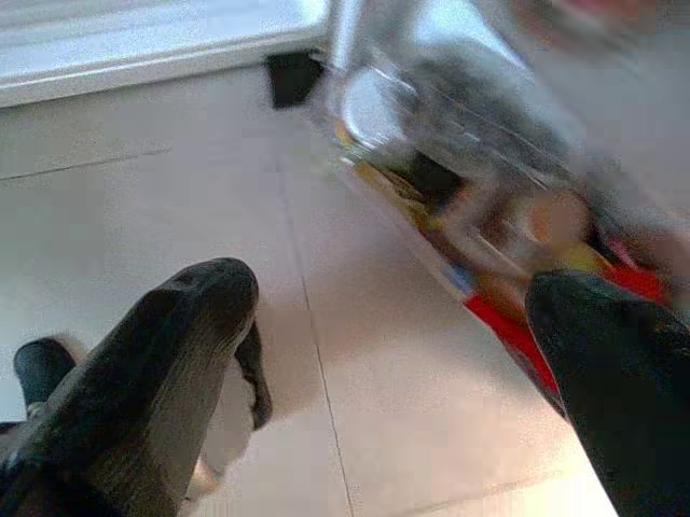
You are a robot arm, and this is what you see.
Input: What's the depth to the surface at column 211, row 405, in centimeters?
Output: 8.5 centimeters.
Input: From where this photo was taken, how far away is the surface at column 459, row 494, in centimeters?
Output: About 65.0 centimeters.
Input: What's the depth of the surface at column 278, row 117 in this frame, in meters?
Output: I'd estimate 0.621 meters.
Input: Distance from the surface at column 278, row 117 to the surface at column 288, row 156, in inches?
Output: About 2.2 inches, straight-line.
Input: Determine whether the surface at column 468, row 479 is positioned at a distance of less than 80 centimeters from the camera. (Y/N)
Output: Y.
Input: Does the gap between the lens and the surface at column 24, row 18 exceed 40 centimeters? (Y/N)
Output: Y.
